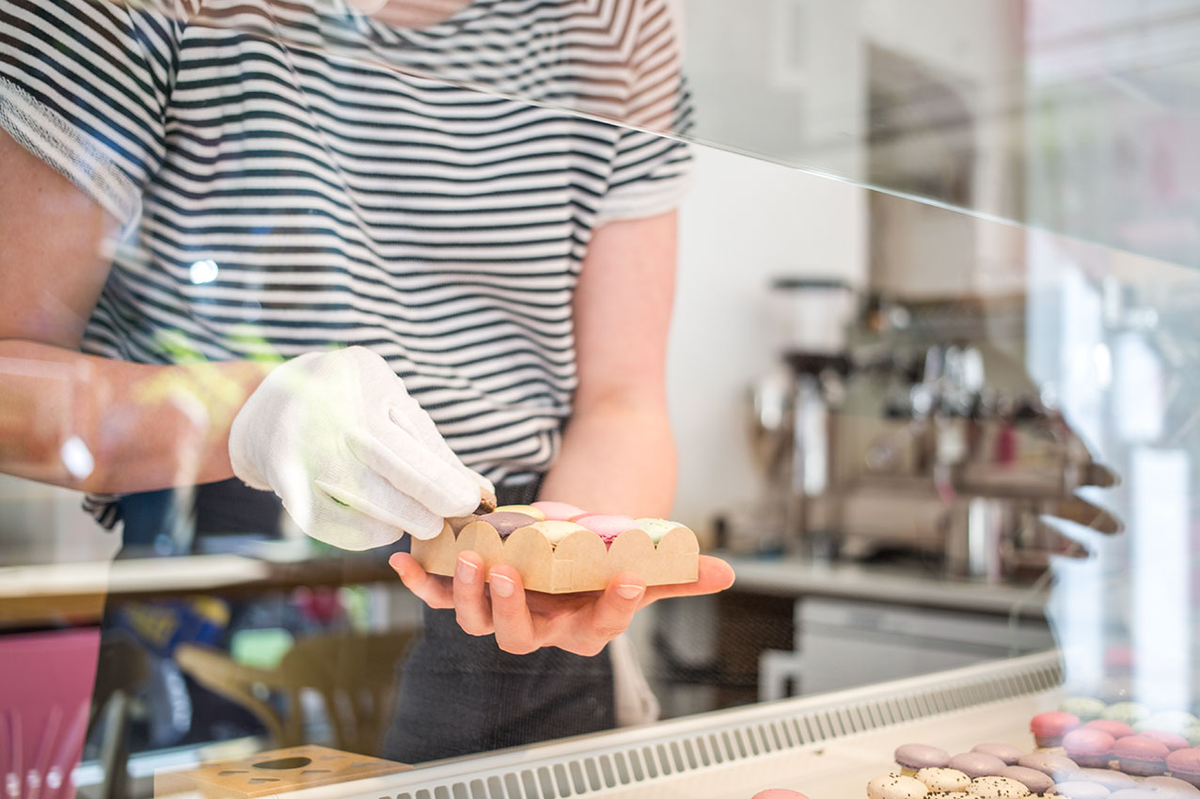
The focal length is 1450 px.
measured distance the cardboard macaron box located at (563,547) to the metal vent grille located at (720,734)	24.0 centimetres
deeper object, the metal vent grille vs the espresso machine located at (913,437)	the espresso machine
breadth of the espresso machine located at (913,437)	74.4 centimetres
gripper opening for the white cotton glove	10.8 centimetres
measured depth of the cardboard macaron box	83.6 centimetres
